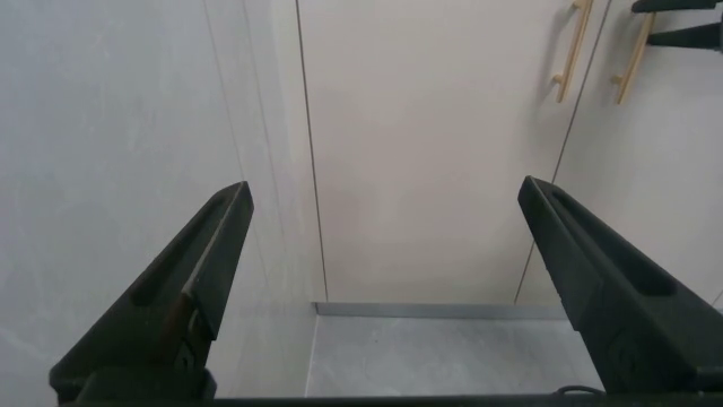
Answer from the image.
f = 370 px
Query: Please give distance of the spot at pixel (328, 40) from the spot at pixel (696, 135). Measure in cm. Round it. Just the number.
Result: 58
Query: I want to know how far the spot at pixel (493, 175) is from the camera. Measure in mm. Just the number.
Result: 609
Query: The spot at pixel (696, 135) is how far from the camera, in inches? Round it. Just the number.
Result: 22
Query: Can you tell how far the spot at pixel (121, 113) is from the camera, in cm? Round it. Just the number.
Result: 20
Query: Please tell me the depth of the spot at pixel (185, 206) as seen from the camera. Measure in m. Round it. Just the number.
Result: 0.27
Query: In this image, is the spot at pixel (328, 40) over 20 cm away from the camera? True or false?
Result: true
